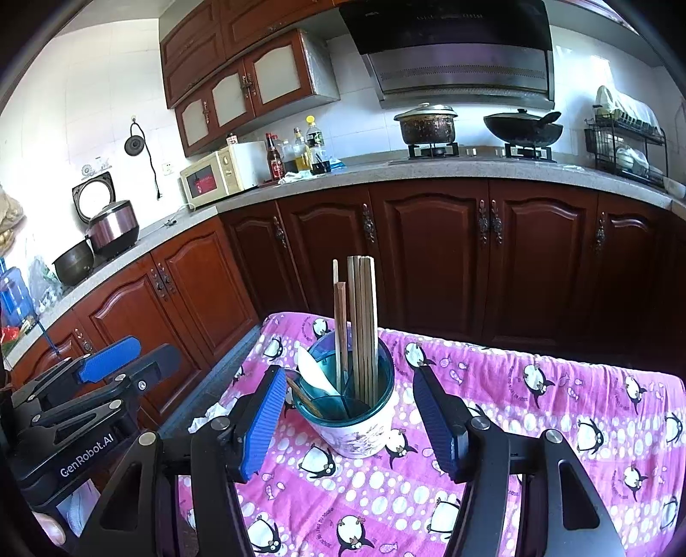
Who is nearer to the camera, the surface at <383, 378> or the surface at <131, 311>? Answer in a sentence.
The nearer one is the surface at <383, 378>.
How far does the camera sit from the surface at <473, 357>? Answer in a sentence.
The camera is 35.4 centimetres from the surface at <473, 357>.
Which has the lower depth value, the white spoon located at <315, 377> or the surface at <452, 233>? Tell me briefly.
The white spoon located at <315, 377>, it seems.
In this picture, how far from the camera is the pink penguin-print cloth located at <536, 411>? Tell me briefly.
Estimated at 28.0 centimetres.
